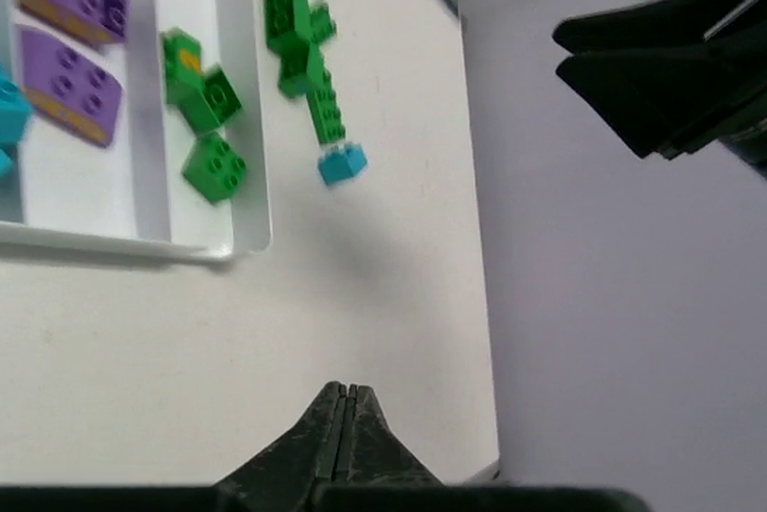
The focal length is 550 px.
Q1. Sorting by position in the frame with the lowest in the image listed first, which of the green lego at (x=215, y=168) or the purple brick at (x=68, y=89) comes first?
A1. The green lego

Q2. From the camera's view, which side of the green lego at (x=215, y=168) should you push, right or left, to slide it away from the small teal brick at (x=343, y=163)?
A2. Right

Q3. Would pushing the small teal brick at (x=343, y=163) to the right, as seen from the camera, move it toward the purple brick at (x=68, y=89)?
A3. No

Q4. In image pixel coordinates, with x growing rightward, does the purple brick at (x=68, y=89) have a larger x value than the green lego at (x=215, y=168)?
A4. No

